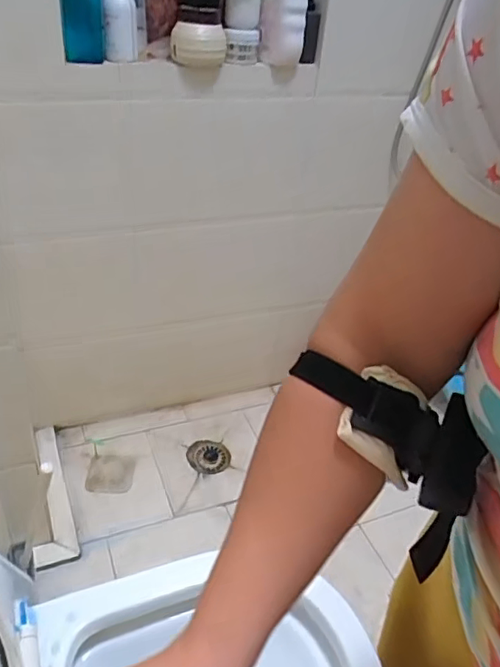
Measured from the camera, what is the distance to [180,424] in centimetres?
163.8

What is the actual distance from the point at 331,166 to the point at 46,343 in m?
0.89

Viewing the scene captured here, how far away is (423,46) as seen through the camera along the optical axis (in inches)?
55.25

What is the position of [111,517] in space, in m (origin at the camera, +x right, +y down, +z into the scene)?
(-0.347, 0.460, 1.348)

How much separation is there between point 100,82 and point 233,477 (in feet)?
3.40

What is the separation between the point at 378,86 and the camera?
4.572 feet

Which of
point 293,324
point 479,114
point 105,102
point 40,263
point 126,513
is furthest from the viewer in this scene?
point 293,324

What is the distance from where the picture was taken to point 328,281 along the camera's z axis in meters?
1.68

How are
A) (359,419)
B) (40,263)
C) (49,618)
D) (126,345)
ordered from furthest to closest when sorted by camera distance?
(126,345) > (40,263) > (49,618) > (359,419)

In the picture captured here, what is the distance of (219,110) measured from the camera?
122.6 cm

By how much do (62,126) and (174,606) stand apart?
952 millimetres

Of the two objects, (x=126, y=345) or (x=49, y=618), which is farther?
(x=126, y=345)

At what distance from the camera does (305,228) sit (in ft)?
4.99

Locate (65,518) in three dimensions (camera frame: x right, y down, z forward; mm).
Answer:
(-451, 451, 1310)

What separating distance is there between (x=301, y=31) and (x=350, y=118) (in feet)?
0.99

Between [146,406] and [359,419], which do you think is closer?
[359,419]

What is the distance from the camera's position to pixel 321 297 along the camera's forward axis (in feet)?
5.59

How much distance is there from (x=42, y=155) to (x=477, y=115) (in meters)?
1.14

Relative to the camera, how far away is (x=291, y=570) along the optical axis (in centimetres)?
32.0

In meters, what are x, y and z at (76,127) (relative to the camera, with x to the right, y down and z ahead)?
(-0.379, -0.449, 1.145)

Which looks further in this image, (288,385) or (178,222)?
(178,222)

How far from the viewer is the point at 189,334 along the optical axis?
5.208ft

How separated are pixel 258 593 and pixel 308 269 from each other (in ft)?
4.43
